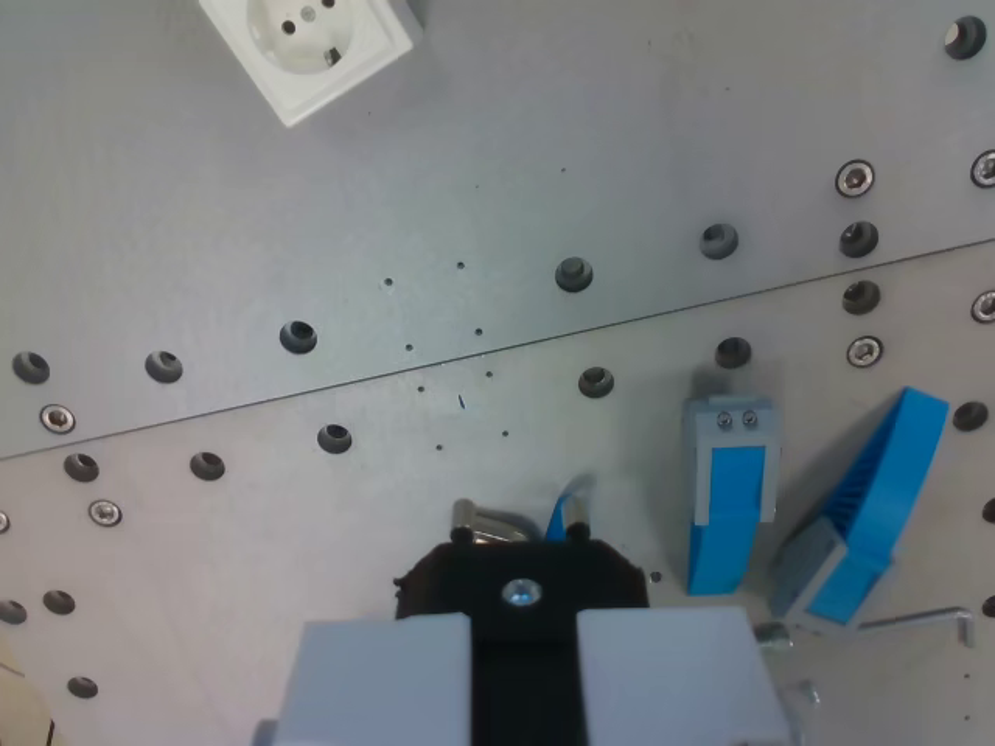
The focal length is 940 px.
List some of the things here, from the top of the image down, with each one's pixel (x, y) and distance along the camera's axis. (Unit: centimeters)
- white power socket: [302, 55]; 37.5 cm
- metal screw: [854, 179]; 44.3 cm
- metal screw: [717, 243]; 45.3 cm
- metal screw: [574, 274]; 45.8 cm
- metal screw: [865, 352]; 48.4 cm
- metal screw: [597, 381]; 48.6 cm
- metal screw: [56, 418]; 48.7 cm
- metal screw: [103, 513]; 51.4 cm

